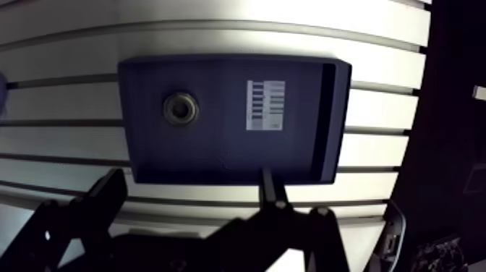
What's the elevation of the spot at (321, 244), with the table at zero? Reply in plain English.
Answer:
It's 19 cm up.
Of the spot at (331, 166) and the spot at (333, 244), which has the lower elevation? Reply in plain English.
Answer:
The spot at (331, 166) is lower.
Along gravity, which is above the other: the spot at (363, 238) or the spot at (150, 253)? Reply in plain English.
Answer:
It's the spot at (150, 253).
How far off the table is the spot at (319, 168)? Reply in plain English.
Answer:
It's 2 cm up.
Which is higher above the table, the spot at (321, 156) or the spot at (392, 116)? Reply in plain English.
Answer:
The spot at (321, 156) is higher.
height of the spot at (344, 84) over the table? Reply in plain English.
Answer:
It's 3 cm up.
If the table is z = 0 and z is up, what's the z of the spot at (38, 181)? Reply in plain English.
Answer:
Its height is 0 cm.
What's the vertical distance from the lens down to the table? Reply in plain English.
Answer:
The camera is at 26 cm.
